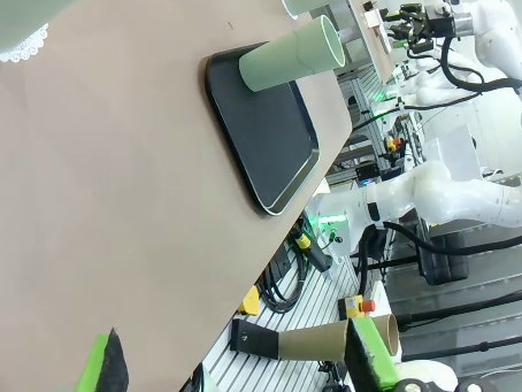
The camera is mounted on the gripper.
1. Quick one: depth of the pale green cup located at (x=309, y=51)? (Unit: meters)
I'd say 0.582 m.
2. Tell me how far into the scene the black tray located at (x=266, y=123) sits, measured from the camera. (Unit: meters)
Roughly 0.705 m.
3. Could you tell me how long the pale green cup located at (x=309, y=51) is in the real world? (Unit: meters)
0.170 m.
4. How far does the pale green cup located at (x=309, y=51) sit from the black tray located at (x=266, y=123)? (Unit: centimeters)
Roughly 16.3 cm.
